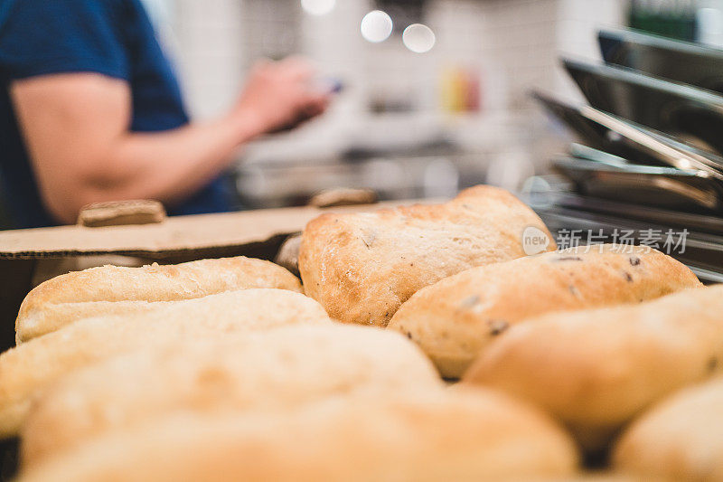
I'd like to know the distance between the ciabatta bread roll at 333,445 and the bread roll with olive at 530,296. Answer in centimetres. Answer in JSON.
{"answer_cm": 12.5}
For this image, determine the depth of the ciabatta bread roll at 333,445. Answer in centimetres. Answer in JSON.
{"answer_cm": 20.7}
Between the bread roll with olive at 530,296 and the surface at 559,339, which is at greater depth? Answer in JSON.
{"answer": "bread roll with olive at 530,296"}
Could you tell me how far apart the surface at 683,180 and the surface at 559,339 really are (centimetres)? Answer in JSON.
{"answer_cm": 20.8}
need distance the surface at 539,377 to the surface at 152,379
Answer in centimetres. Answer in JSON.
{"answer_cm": 13.4}
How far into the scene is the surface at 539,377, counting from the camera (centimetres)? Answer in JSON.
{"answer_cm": 23.5}
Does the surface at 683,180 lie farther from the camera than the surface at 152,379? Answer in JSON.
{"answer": true}
